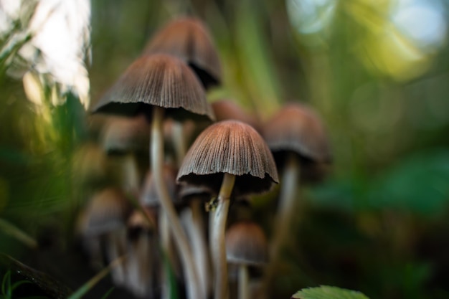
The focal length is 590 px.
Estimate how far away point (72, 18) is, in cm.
22.2
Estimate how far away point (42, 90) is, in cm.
20.9
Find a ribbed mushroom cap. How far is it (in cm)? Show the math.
Pixel: (157, 89)
Opposite edges: (110, 89), (204, 92)
Size in the image = sqrt((204 - 110)^2 + (92 - 89)^2) = 94 px
Real size: about 3.0 cm
Distance from the camera = focal length * real size / size in the image = 590 * 3.0 / 94 = 18.8 cm
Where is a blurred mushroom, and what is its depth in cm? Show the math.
Pixel: (290, 158)
Opposite edges: (268, 292), (301, 105)
Size in the image = sqrt((301 - 268)^2 + (292 - 105)^2) = 190 px
Real size: about 7.4 cm
Distance from the camera = focal length * real size / size in the image = 590 * 7.4 / 190 = 23.0 cm
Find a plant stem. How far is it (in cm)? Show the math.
Pixel: (282, 217)
Opposite edges: (265, 296), (295, 155)
Size in the image = sqrt((295 - 265)^2 + (296 - 155)^2) = 144 px
Real size: about 5.7 cm
Distance from the camera = focal length * real size / size in the image = 590 * 5.7 / 144 = 23.4 cm
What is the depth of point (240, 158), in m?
0.174
